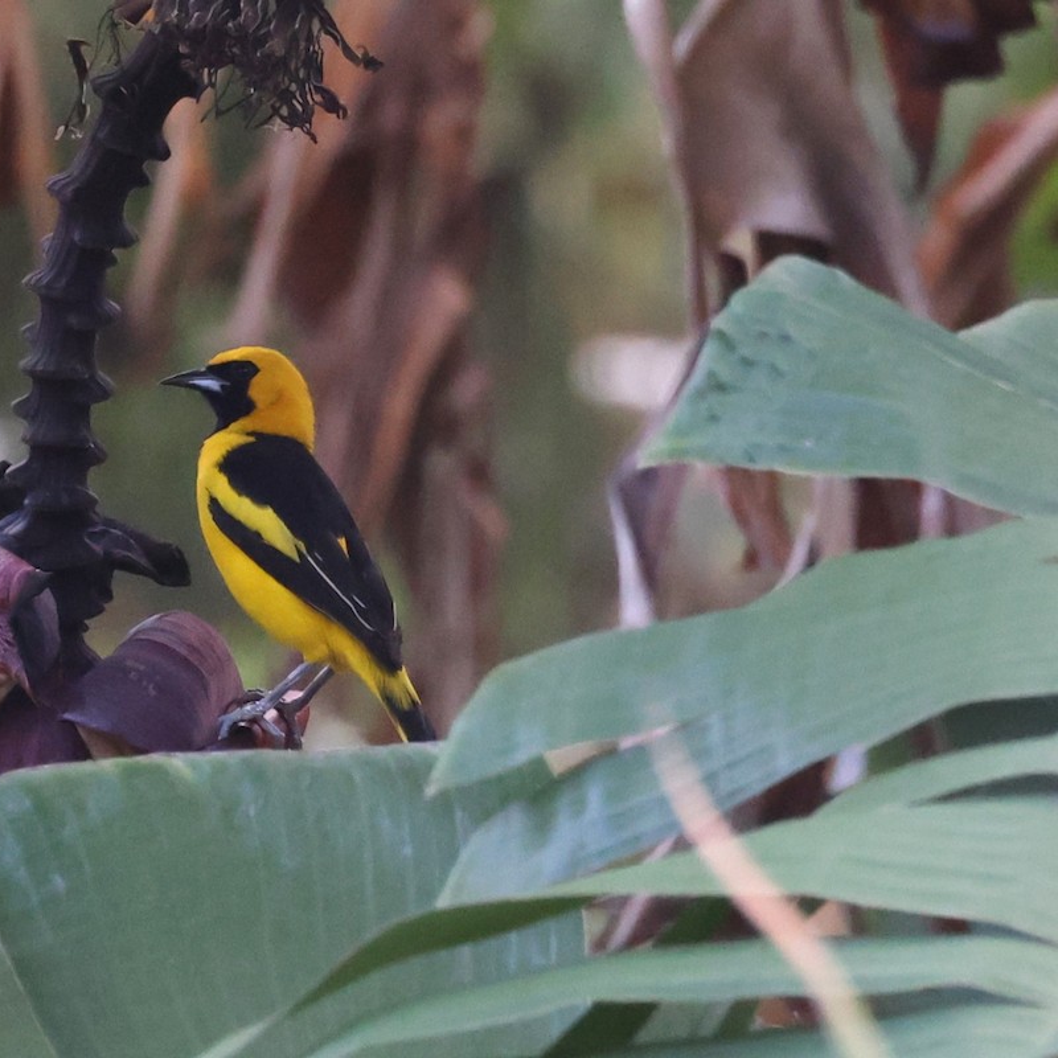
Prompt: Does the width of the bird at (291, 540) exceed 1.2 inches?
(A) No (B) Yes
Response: (B) Yes

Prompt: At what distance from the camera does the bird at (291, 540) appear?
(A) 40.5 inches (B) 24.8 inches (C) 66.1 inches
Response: (A) 40.5 inches

